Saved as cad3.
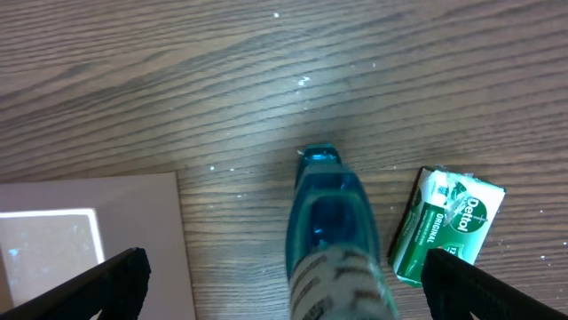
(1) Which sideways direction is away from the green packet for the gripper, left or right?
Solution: left
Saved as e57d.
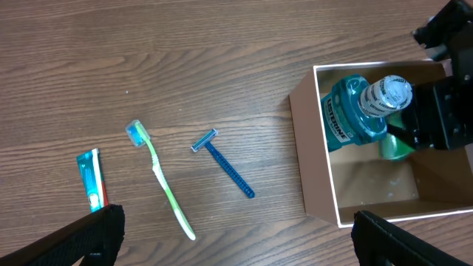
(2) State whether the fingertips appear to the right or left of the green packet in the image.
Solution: right
